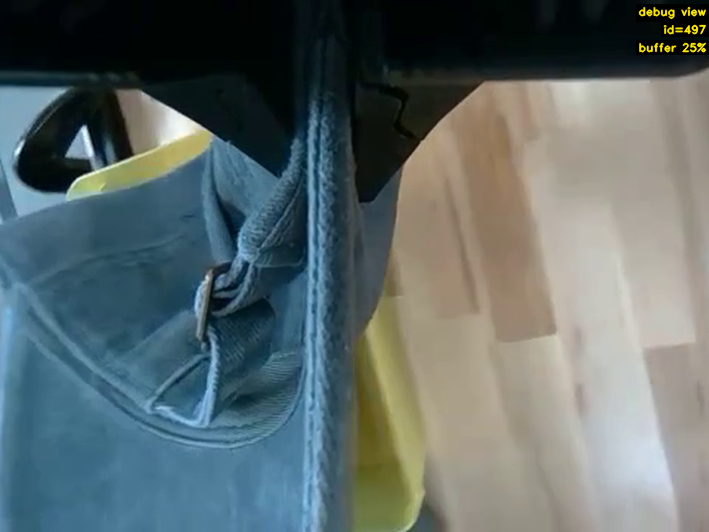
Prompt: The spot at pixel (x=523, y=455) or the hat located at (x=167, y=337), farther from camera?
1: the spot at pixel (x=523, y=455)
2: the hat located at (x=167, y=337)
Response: 1

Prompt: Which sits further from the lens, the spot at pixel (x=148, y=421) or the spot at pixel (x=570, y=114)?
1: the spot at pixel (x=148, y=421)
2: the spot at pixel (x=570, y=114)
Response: 2

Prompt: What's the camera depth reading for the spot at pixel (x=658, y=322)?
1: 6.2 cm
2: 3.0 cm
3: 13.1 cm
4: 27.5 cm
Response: 4

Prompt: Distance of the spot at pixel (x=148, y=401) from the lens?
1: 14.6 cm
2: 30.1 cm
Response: 1

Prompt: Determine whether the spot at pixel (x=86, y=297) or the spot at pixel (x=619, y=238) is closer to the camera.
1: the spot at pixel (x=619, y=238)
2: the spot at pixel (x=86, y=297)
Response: 2

